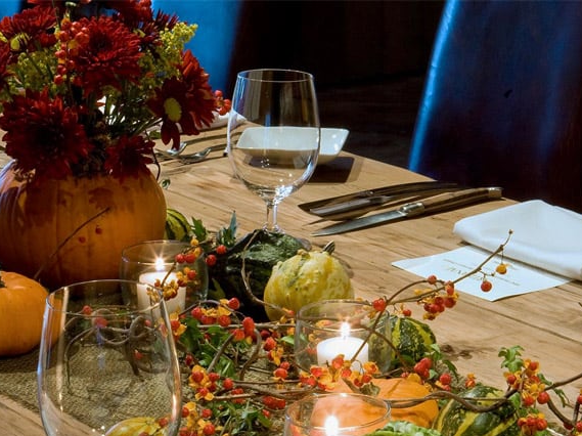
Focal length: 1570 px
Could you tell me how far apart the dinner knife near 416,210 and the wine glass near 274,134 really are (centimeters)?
23.3
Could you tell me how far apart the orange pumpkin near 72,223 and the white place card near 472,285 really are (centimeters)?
36.0
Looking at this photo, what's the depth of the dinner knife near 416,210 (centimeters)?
160.1
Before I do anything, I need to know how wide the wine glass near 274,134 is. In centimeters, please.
8.4
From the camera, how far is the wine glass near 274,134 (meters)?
1.427
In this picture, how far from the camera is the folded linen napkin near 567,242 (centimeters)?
148.2
